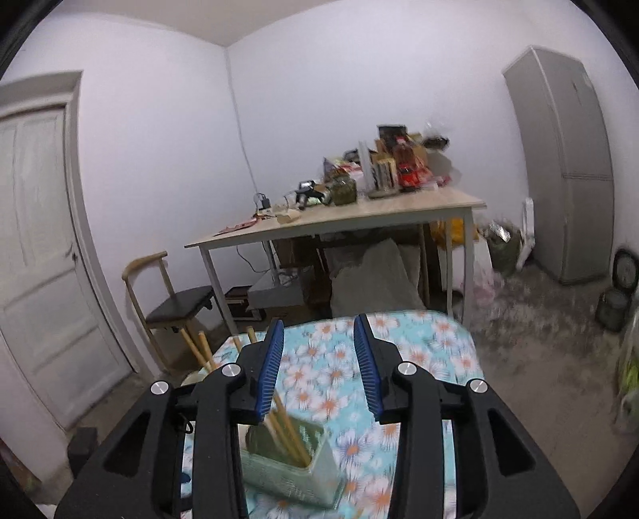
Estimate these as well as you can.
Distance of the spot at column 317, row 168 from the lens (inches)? 79.6 in.
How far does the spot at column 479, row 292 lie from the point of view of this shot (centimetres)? 120.3 cm.
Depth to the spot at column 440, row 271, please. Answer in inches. 56.1 in.
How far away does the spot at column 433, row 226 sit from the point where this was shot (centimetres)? 160.5 cm.
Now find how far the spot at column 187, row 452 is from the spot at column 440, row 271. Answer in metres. 1.550 m.
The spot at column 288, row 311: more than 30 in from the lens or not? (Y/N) Y.
